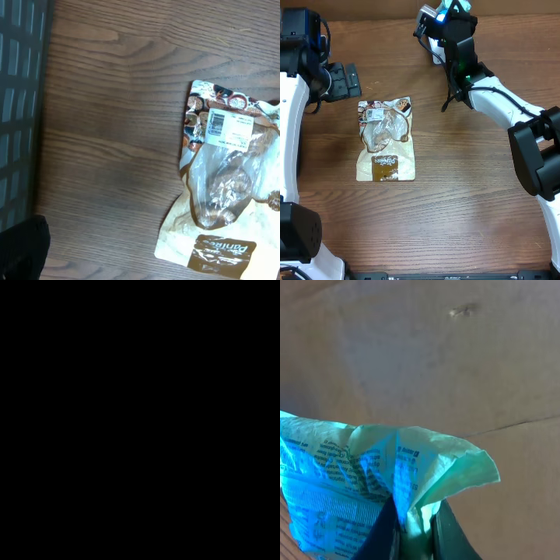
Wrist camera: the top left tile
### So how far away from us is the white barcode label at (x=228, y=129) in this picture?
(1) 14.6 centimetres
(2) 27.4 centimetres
2

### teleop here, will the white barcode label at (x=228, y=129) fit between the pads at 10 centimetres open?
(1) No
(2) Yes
2

